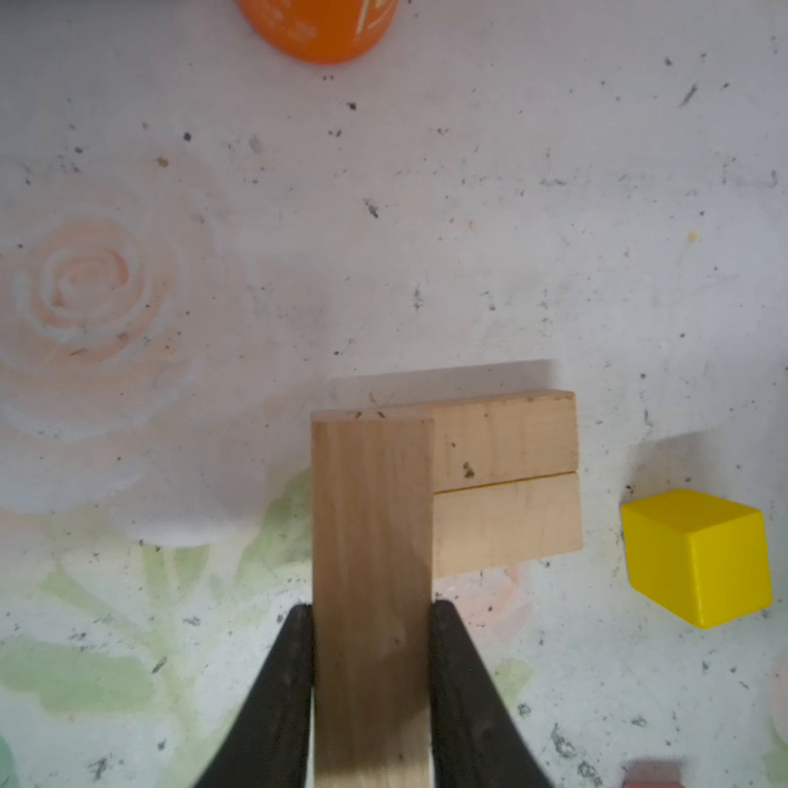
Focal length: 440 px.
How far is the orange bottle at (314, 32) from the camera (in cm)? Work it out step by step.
Physical size ~ 3.7 cm
Edges: (258, 32), (385, 32)
Size in pixels = 385 - 258 = 127 px
Depth = focal length * physical size / size in pixels = 440 * 3.7 / 127 = 12.8 cm
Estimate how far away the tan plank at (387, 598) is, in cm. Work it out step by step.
Physical size ~ 2.3 cm
Edges: (314, 598), (430, 598)
Size in pixels = 430 - 314 = 116 px
Depth = focal length * physical size / size in pixels = 440 * 2.3 / 116 = 8.7 cm
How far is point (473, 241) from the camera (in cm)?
15.1
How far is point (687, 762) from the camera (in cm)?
17.6
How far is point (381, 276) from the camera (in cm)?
14.5
